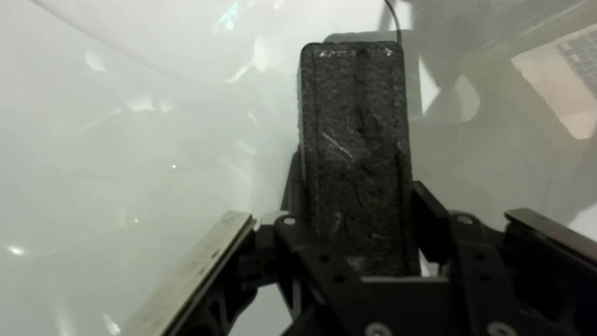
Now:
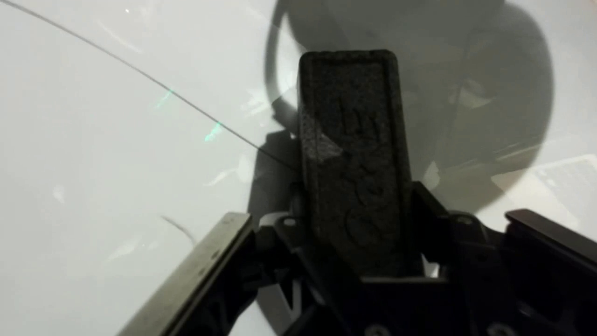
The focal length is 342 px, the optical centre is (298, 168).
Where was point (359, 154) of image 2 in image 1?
moved
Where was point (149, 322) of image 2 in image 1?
on the gripper
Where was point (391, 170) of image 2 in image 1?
moved
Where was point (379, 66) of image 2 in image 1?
moved
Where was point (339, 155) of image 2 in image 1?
moved
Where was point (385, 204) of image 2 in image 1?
moved
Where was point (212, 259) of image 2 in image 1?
on the gripper
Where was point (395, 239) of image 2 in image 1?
moved
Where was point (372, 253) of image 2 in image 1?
moved
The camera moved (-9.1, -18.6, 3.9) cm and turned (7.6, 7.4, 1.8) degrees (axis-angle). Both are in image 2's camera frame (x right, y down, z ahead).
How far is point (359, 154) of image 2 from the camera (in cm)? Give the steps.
In image 1: it moved, so can't triangulate
Depth ≈ 15.1 cm
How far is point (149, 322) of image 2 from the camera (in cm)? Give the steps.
In image 1: it moves with the camera, so can't triangulate
Depth ≈ 7.9 cm
